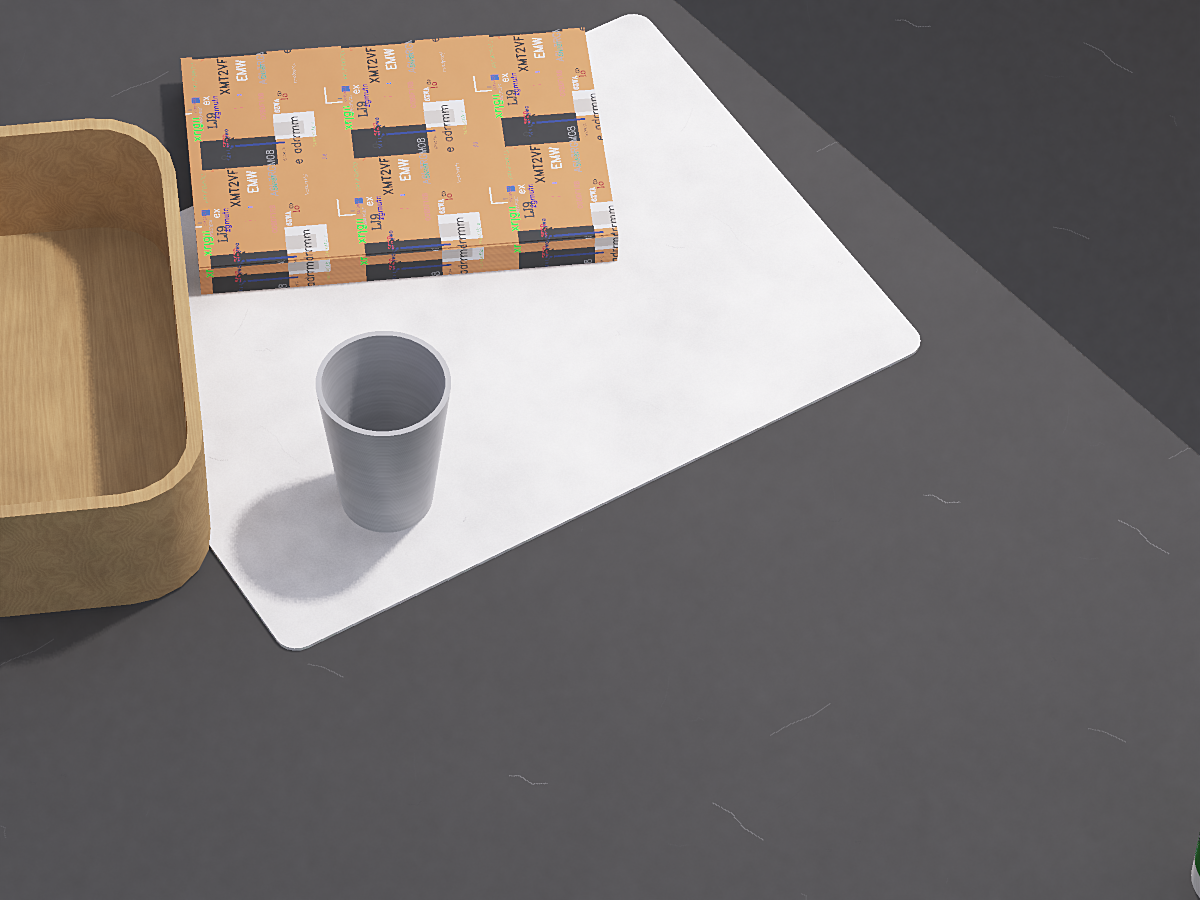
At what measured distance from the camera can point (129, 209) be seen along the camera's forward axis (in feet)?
8.11

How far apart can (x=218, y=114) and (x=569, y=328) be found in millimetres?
238

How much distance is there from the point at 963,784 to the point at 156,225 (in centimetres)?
54.6

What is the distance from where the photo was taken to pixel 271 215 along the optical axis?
2.47 metres

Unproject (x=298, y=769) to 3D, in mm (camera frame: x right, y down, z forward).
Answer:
(-151, 160, 2273)

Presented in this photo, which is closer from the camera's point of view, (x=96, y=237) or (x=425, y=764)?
(x=425, y=764)

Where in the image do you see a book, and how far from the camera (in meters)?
(396, 161), 2.495 meters

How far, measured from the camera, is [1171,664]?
232.3 centimetres

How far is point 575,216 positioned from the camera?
8.112 feet

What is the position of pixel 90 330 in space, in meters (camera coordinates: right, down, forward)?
(-0.274, -0.064, 2.441)

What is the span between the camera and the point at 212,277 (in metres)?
2.45

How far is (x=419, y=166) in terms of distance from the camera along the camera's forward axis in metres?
2.49

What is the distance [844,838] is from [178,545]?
1.217 ft

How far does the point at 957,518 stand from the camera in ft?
7.80

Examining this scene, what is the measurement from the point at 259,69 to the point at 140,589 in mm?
357

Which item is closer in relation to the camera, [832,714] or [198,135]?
[832,714]

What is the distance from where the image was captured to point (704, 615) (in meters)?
2.34
